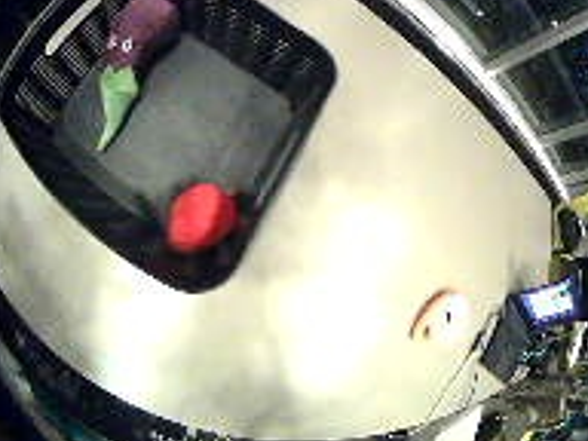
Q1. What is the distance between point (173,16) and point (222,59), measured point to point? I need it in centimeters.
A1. My estimate is 10.6 cm.

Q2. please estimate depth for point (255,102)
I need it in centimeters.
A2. It's roughly 33.2 cm from the lens.

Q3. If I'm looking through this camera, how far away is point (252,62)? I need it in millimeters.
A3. 299 mm, roughly.

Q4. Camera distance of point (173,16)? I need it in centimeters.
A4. Roughly 24.1 cm from the viewpoint.

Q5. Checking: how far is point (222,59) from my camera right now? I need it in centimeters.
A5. Somewhere near 31.3 cm.

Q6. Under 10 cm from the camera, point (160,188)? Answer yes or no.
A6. no

